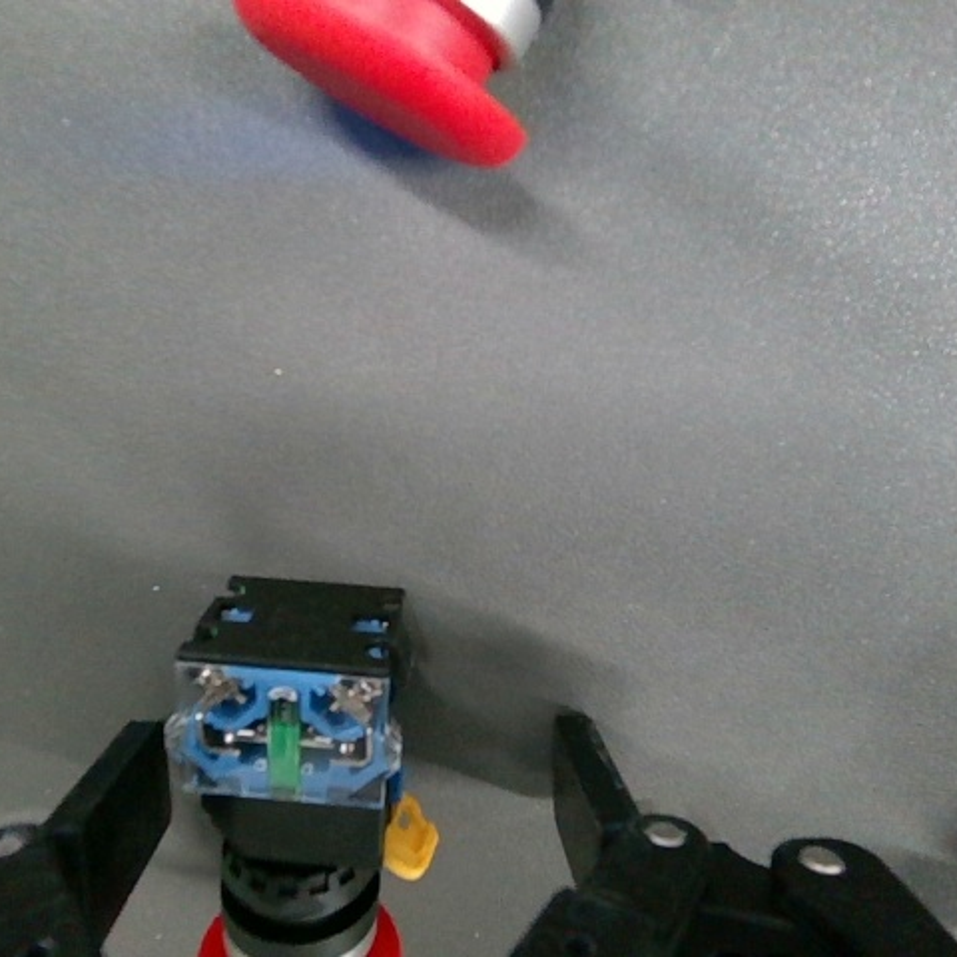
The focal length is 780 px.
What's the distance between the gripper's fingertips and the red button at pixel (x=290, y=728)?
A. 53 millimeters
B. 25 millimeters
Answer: A
